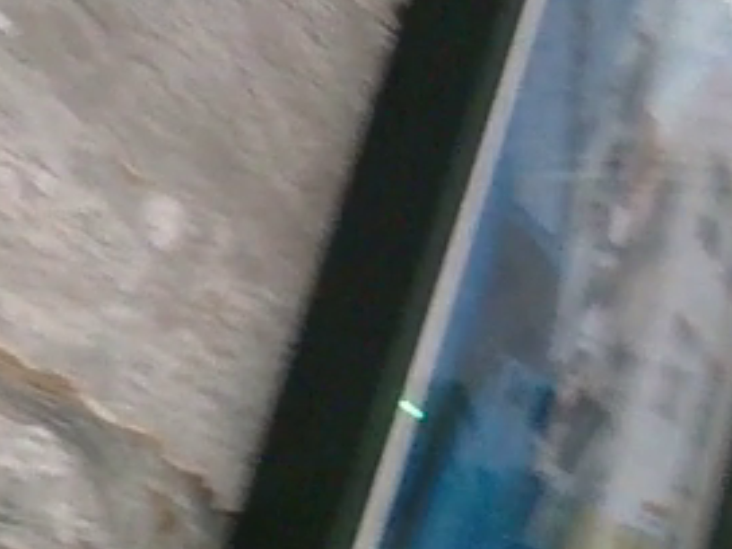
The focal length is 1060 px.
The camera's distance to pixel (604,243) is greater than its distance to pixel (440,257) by 11 cm.
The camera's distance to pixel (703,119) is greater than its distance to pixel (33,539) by 23 cm.
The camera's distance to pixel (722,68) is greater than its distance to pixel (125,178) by 23 cm.
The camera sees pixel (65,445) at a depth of 19 cm.
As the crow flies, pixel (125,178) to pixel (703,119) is 28 cm.
